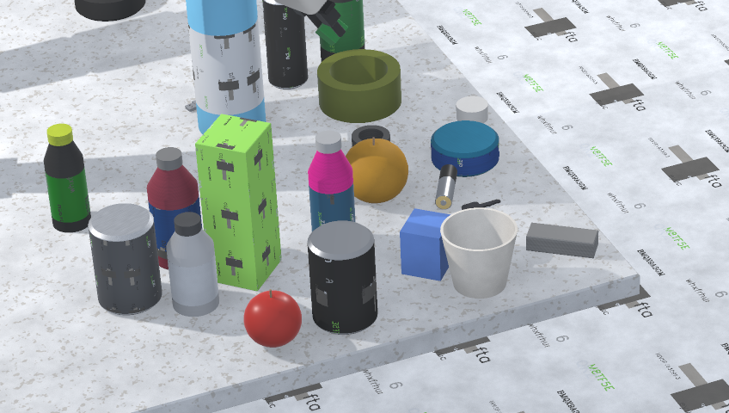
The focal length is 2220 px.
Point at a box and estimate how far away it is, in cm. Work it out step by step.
Position in the image: (240, 200)
Opposite edges: (231, 116), (245, 289)
Size in the image = √((245 - 231)² + (289 - 116)²) = 174 px
Real size ≈ 20.4 cm
Depth = focal length × real size / size in the image = 2220 × 20.4 / 174 = 260.3 cm
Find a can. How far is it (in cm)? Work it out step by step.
Position in the image: (342, 277)
Opposite edges: (339, 221), (347, 334)
Size in the image = √((347 - 339)² + (334 - 221)²) = 113 px
Real size ≈ 12.6 cm
Depth = focal length × real size / size in the image = 2220 × 12.6 / 113 = 247.5 cm
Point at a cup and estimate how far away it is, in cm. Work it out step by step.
Position in the image: (479, 250)
Opposite edges: (478, 207), (478, 298)
Size in the image = 298 - 207 = 91 px
Real size ≈ 10.6 cm
Depth = focal length × real size / size in the image = 2220 × 10.6 / 91 = 258.6 cm
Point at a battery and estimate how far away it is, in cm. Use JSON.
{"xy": [446, 187], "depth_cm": 268.9}
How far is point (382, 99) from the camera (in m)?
2.852
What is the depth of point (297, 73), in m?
2.927
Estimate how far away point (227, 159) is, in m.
2.471
